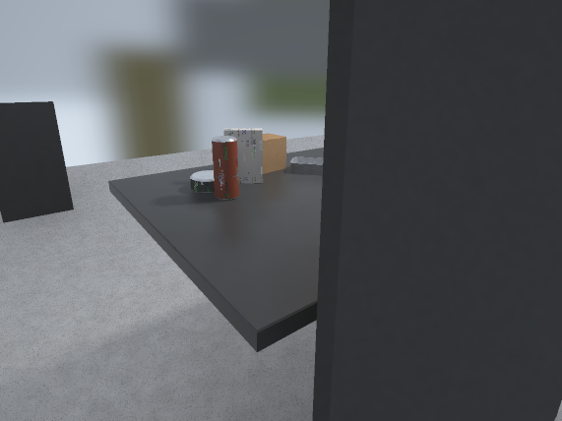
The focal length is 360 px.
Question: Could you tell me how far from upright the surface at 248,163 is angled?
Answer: 0°

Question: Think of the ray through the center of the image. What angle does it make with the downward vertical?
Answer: 68°

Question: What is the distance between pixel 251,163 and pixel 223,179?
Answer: 14cm

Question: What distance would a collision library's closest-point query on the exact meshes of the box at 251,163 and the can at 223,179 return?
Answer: 7cm

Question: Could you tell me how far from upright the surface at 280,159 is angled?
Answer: 0°

